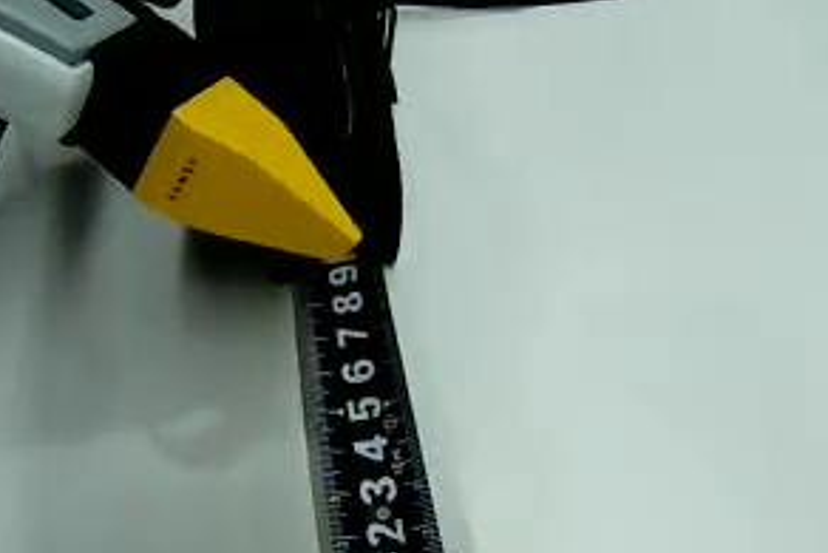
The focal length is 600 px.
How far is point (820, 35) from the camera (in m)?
0.225
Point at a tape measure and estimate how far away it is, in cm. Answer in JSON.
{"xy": [375, 503], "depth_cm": 11.3}
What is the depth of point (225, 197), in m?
0.125
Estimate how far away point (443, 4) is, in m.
0.253
